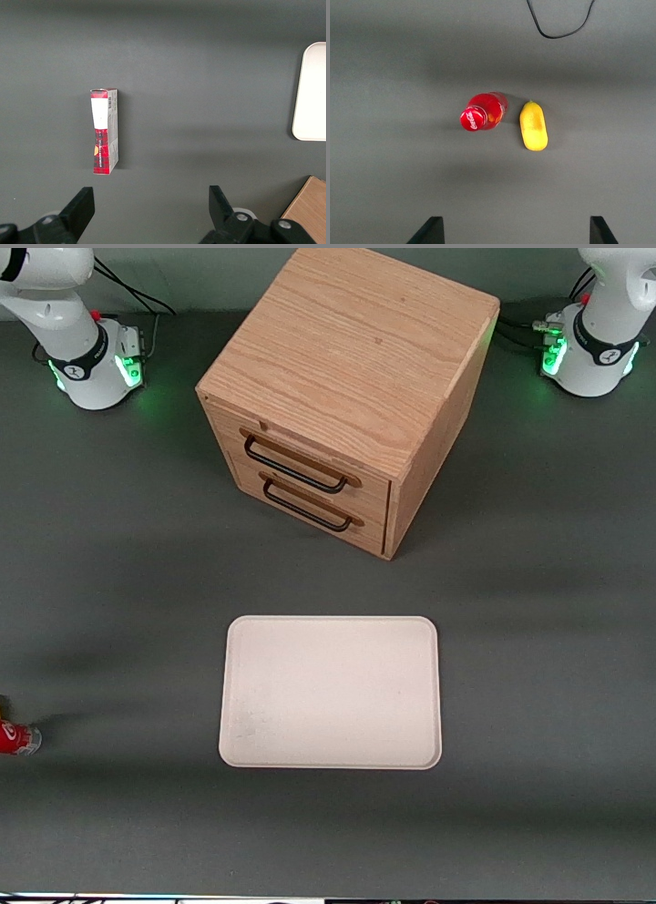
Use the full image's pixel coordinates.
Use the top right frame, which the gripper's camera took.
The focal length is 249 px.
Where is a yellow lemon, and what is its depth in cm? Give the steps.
Location: (533, 125)
Edges: (528, 102), (538, 151)
Apparent size = sqrt((538 - 528)^2 + (151 - 102)^2) = 50 px
Actual size ≈ 8.5 cm
Distance = focal length * actual size / apparent size = 249 * 8.5 / 50 = 42.3 cm
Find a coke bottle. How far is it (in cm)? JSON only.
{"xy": [483, 111], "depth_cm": 28.4}
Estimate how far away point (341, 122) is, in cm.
45.6
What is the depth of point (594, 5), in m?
0.421
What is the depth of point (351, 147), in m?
0.465
